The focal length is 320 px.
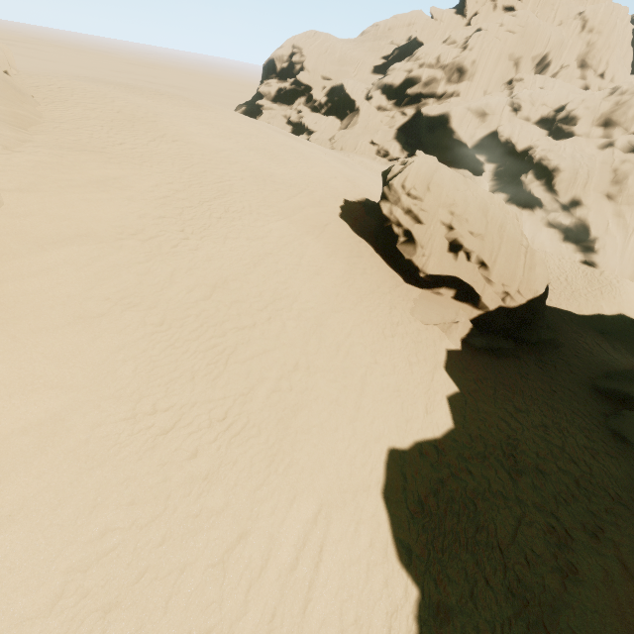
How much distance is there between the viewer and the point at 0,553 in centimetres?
456

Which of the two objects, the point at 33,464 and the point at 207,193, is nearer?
the point at 33,464

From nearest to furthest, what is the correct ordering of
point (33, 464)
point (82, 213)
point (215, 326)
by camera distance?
point (33, 464) → point (215, 326) → point (82, 213)

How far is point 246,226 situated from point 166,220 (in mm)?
2777

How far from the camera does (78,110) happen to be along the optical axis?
14883 millimetres

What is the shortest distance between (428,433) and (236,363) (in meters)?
5.74

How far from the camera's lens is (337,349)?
32.2 ft

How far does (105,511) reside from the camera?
5316 millimetres

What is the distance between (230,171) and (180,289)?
8884mm

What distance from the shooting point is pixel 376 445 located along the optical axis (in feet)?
26.7

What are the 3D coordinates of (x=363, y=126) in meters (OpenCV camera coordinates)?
(6.87, -28.42, 47.25)

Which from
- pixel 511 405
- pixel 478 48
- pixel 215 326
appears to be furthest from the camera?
pixel 478 48

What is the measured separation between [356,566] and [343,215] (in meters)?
15.5

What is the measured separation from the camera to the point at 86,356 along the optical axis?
22.3 ft

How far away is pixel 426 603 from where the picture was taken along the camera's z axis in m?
6.12

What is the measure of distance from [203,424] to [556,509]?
938 centimetres

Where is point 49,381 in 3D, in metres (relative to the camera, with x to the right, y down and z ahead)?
(-5.22, 1.26, 6.17)

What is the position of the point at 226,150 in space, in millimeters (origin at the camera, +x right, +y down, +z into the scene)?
(-5017, -9240, 17547)

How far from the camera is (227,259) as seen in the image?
10.5 metres

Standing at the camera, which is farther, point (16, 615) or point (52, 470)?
point (52, 470)

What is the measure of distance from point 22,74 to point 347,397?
25.3m

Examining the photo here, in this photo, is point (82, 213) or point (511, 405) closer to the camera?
point (82, 213)

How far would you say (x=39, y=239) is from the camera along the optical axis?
806cm
